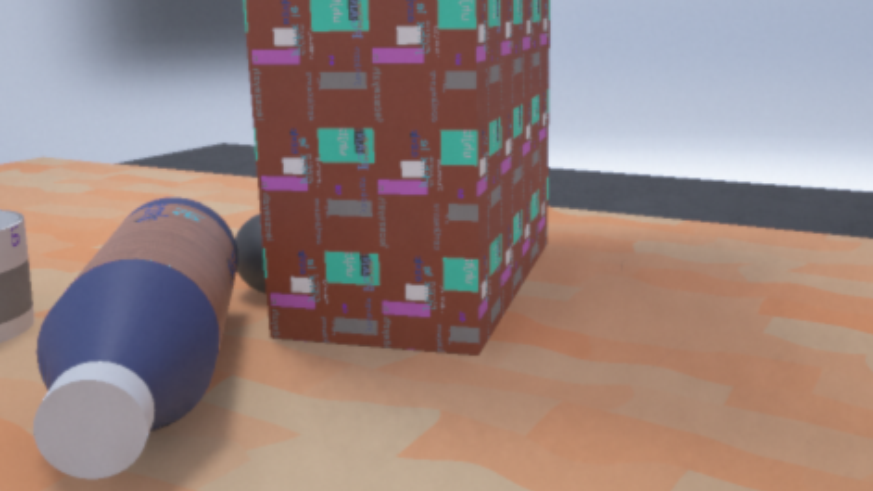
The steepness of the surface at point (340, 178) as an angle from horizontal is 90°.
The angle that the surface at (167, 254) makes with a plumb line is 66°.
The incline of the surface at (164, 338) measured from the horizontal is 56°.
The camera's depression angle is 15°.
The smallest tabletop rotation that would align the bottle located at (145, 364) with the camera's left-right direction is 81°.
